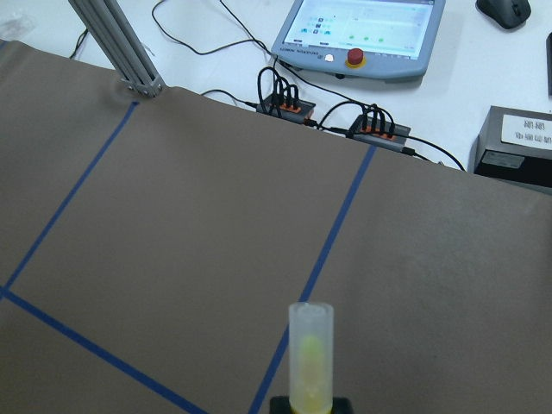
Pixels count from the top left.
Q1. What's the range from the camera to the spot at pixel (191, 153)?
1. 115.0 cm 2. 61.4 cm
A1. 2.

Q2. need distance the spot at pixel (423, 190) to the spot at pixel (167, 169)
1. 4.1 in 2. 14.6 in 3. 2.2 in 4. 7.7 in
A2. 2.

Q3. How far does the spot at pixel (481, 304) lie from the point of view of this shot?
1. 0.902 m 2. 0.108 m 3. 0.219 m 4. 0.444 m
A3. 4.

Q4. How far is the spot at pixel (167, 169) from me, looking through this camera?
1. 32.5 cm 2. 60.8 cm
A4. 2.

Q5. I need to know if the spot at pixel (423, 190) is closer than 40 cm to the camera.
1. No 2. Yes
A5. 1.

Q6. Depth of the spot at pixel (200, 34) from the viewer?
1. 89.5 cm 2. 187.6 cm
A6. 1.

